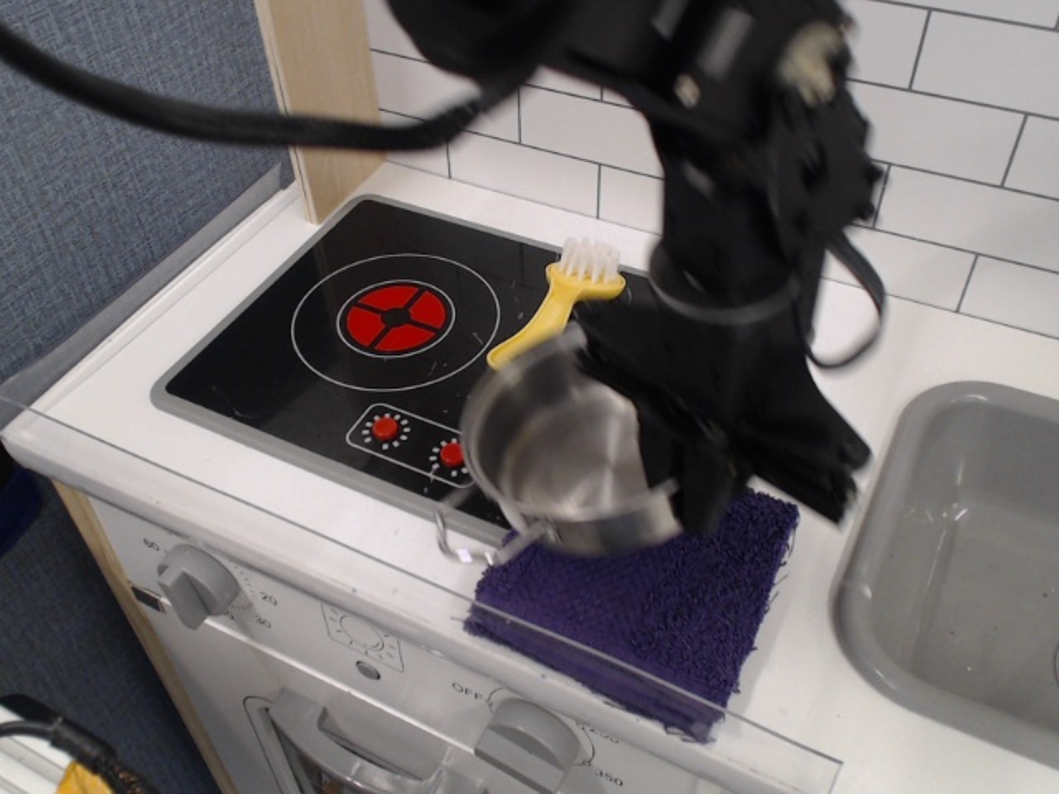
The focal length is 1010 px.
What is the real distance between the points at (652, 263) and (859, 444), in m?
0.079
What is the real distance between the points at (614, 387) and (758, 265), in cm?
9.3
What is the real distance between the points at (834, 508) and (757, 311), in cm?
7.3
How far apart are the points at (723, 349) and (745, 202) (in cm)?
5.2
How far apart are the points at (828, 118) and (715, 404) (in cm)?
9.8
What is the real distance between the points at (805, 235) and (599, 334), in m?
0.090
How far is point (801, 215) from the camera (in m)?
0.238
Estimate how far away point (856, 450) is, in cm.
28.3
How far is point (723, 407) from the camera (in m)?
0.292
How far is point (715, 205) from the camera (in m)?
0.244
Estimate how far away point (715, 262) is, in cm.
25.5
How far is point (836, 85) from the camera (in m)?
0.215
